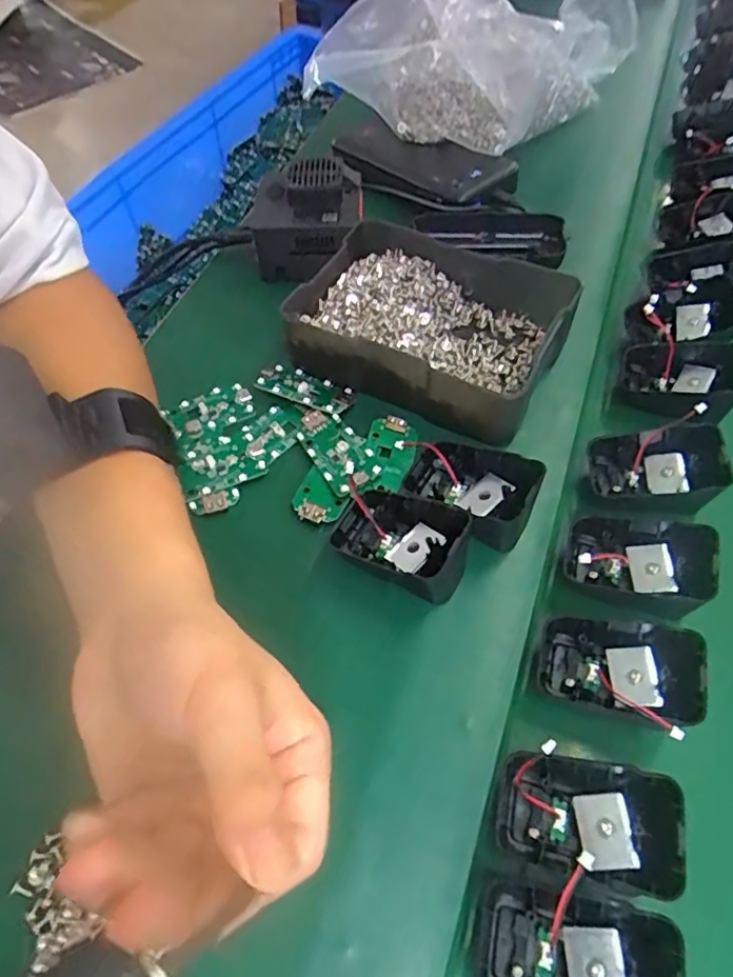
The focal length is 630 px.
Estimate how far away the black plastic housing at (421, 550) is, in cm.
32.0
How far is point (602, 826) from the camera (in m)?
0.25
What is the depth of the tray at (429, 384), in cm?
40.9
